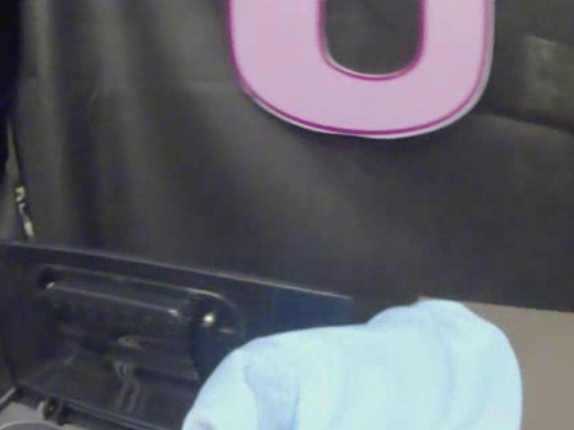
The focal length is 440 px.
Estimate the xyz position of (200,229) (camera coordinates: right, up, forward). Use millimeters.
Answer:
(-107, -20, 539)

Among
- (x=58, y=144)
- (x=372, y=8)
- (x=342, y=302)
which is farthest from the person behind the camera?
(x=58, y=144)

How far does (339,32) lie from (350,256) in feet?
0.95

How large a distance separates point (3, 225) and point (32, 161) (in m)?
0.10

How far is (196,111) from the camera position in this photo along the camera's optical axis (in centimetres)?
48.6

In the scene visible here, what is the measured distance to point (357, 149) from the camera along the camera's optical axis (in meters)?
0.46

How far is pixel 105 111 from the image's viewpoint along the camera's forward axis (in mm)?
482

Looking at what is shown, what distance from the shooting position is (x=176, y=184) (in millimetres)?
520

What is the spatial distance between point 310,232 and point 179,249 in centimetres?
17.1

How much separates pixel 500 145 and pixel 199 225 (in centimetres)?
36.6

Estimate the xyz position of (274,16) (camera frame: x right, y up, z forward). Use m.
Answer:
(-0.011, 0.242, 0.421)

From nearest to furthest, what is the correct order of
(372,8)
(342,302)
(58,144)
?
(342,302), (372,8), (58,144)

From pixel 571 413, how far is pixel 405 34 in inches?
18.18

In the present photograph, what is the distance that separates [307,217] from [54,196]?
0.32 meters

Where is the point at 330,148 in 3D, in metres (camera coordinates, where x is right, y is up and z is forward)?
(0.047, 0.084, 0.470)

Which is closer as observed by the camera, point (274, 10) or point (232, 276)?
point (232, 276)

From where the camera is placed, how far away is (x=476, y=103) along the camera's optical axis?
15.89 inches

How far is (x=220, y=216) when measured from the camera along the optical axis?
532mm

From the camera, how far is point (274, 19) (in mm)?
423

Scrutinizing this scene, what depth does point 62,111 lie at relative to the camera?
18.28 inches

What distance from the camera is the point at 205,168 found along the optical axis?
20.10 inches

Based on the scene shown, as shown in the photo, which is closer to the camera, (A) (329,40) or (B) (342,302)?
(B) (342,302)

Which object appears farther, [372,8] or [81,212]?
[81,212]
